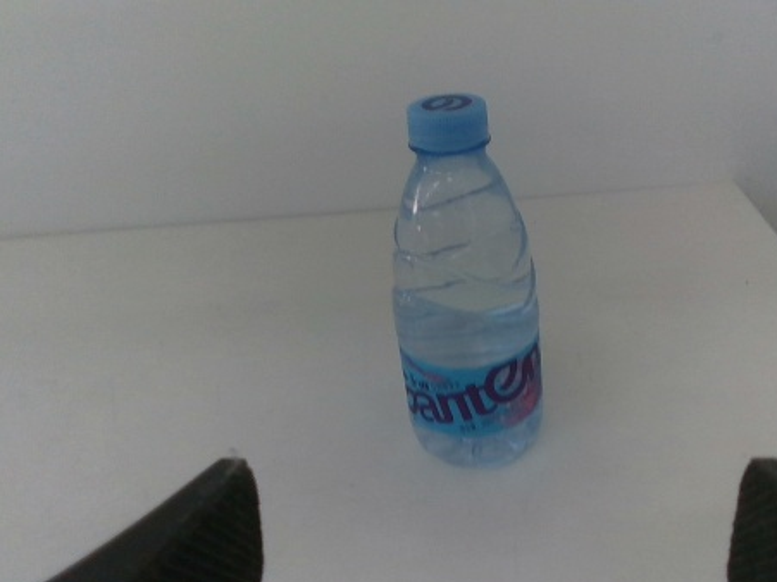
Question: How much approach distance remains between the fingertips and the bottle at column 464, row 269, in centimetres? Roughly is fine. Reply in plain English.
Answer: Ignoring sideways offset, the bottle at column 464, row 269 is ahead of the fingertips along the gripper's axis by 20 cm.

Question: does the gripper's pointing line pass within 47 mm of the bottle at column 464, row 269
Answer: yes

